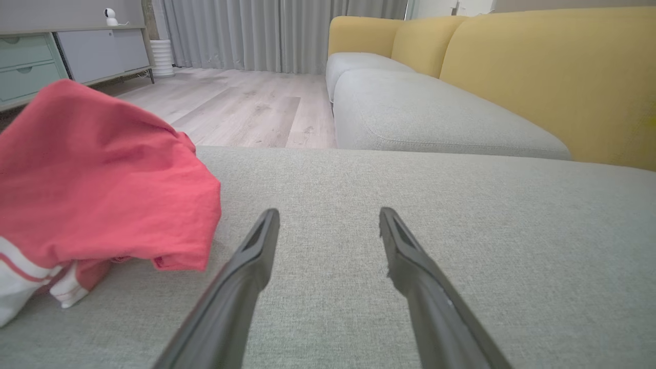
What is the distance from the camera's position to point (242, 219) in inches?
9.56

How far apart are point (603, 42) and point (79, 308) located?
3.573 feet

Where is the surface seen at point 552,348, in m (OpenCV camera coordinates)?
(0.148, 0.101, 0.157)

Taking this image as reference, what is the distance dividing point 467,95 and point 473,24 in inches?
20.93

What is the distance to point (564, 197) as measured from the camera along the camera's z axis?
302 mm

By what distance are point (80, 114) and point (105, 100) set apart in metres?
0.018

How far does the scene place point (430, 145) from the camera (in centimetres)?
59.1

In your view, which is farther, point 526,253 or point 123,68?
point 123,68

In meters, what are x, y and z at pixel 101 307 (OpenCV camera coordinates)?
(-0.158, 0.078, 0.166)

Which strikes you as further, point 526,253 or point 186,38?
point 186,38

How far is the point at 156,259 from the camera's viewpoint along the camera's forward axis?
160mm

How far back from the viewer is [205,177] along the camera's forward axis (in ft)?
0.629

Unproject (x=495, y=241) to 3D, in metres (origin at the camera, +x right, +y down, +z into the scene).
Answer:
(0.155, 0.042, 0.231)

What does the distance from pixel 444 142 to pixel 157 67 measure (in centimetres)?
303.0

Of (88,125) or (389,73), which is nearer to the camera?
(88,125)

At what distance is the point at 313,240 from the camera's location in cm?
22.4

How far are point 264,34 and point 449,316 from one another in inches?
146.65

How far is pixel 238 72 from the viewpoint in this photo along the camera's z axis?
10.263ft

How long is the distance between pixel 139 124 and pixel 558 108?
997 millimetres

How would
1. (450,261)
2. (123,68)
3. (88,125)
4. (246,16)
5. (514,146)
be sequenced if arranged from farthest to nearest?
(246,16) → (123,68) → (514,146) → (450,261) → (88,125)

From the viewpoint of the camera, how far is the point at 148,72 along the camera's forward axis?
2330mm

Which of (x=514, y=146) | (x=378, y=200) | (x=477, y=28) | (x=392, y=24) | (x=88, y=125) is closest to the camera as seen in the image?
(x=88, y=125)

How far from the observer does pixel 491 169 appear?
367 millimetres
